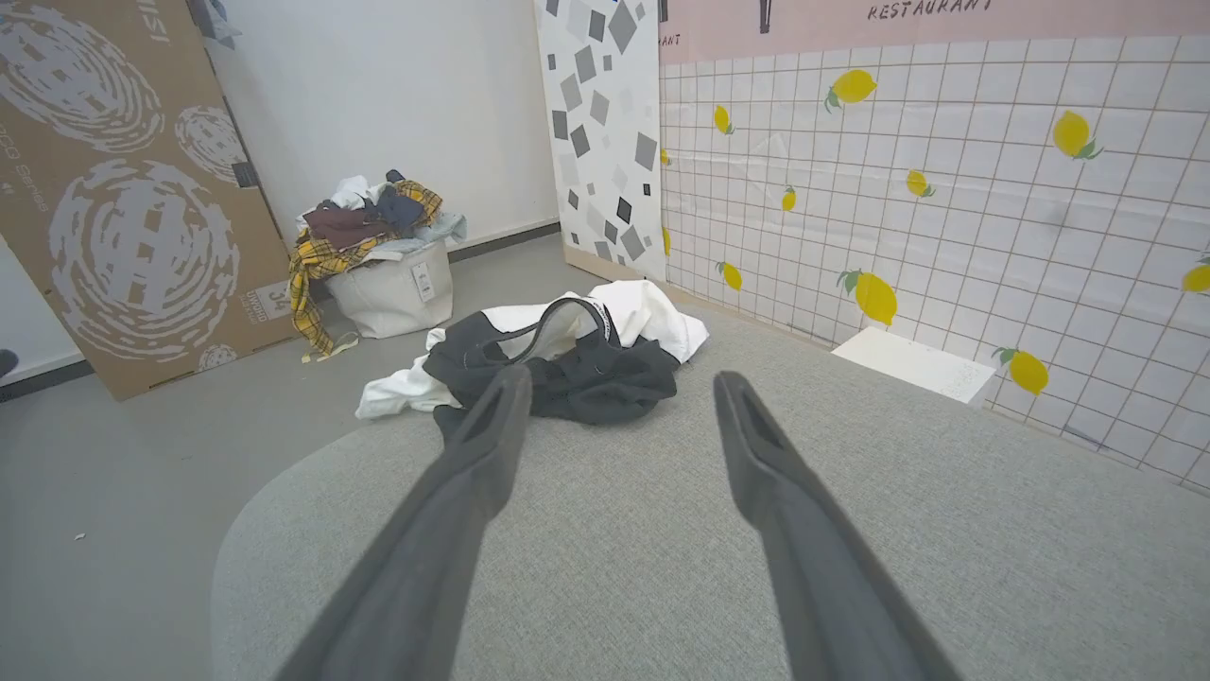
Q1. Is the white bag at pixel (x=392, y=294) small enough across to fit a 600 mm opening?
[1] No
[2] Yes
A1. 2

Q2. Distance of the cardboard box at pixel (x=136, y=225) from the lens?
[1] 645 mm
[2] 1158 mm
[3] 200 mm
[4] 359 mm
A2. 2

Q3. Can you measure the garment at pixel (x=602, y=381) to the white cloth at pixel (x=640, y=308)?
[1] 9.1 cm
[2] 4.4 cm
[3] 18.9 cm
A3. 1

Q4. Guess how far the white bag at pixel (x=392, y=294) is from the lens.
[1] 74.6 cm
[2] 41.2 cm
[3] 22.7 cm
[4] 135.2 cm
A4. 4

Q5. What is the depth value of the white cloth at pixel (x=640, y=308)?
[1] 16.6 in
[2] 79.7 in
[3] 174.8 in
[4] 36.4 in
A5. 1

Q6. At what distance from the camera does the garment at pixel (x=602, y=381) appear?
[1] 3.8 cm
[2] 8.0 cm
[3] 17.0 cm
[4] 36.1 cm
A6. 4

